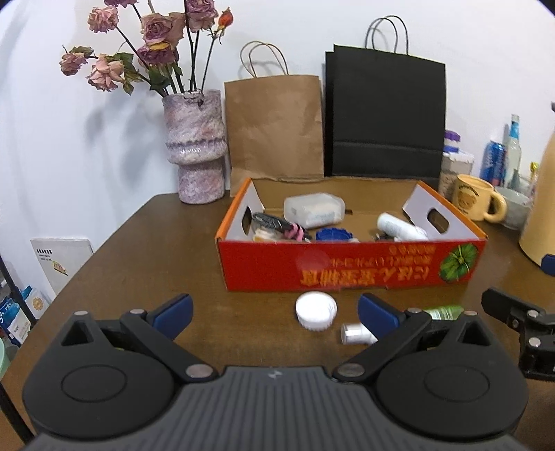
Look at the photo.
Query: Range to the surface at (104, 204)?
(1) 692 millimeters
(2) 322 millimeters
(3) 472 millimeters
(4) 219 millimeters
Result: 1
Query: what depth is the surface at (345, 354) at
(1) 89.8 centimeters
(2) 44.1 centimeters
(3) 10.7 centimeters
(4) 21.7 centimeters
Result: 4
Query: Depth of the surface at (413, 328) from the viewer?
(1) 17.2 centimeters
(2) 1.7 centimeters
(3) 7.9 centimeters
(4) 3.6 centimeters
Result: 3
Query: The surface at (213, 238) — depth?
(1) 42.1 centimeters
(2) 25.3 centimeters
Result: 1
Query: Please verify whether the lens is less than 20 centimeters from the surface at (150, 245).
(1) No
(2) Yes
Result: 1
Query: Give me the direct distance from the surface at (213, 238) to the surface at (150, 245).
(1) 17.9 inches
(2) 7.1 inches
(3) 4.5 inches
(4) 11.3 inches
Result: 3
